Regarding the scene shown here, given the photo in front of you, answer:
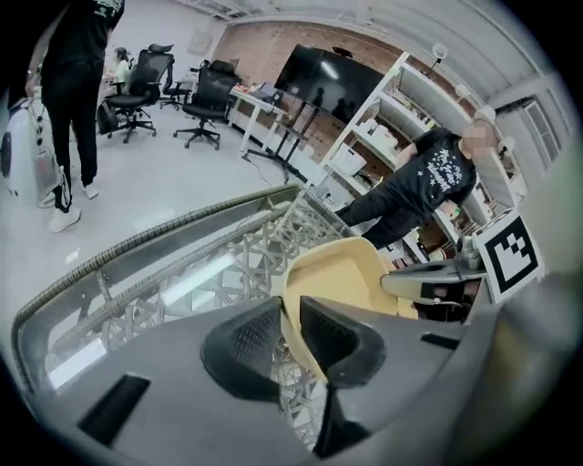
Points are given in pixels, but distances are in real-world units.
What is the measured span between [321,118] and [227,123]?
210.5cm

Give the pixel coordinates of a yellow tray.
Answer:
(338, 272)

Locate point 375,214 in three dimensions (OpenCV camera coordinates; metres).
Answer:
(0.526, -0.102, 0.755)

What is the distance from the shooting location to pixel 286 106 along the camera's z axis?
1.72 m

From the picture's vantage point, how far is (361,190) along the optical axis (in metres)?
1.17

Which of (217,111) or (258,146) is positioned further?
(258,146)

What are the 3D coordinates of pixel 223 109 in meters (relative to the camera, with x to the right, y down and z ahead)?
(-0.801, -1.485, 1.252)

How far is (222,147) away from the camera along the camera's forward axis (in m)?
1.63

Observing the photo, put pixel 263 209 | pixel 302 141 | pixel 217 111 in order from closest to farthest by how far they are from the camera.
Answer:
pixel 263 209 → pixel 217 111 → pixel 302 141

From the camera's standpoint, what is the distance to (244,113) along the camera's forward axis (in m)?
2.13

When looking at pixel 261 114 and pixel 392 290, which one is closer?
pixel 392 290

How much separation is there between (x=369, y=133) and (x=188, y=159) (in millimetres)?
1868

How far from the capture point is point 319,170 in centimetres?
134.5

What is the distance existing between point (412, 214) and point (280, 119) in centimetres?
222.2

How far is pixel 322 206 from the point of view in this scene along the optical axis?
0.36m

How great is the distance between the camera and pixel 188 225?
0.16 metres

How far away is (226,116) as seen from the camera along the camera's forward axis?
132.2 centimetres

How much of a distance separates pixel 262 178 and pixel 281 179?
0.993 feet
